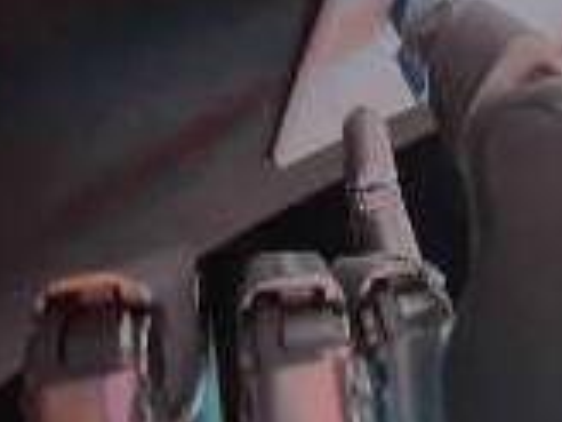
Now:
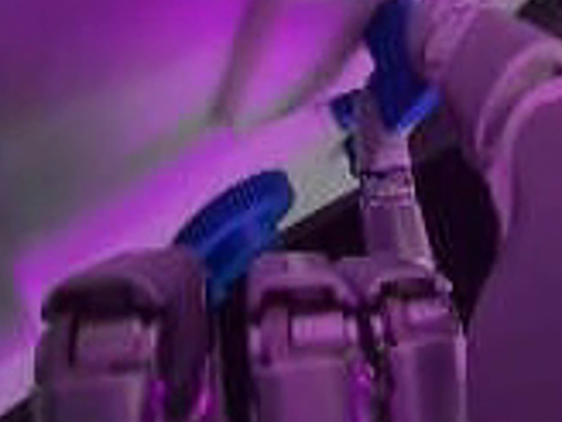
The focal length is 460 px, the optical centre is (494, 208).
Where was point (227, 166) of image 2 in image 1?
out of view
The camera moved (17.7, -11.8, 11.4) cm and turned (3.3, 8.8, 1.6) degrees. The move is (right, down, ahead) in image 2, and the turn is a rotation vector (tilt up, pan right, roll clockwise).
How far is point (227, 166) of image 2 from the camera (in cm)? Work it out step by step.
Match in image 1: out of view, so can't triangulate
Estimated depth ~ 15.2 cm
